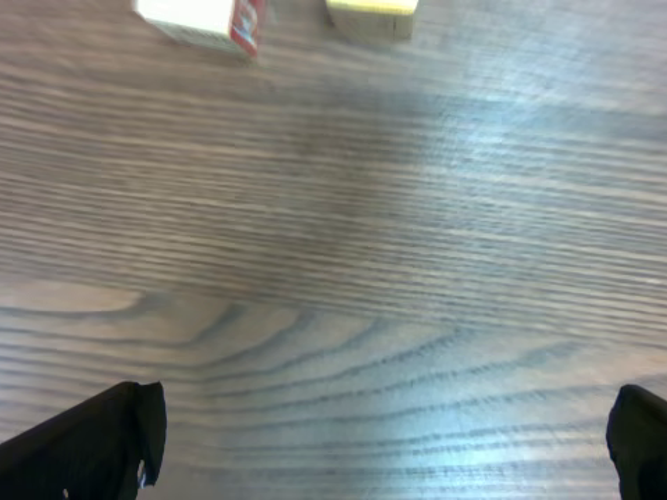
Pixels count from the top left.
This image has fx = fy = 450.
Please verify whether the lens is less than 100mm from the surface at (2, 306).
no
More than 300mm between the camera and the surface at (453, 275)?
no
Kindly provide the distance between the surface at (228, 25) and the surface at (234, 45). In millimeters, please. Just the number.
14
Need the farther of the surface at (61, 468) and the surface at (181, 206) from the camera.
surface at (181, 206)
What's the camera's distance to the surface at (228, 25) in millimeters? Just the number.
148
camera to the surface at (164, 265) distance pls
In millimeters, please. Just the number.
198
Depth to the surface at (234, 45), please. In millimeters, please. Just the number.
162
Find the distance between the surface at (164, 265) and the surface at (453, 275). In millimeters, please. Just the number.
122
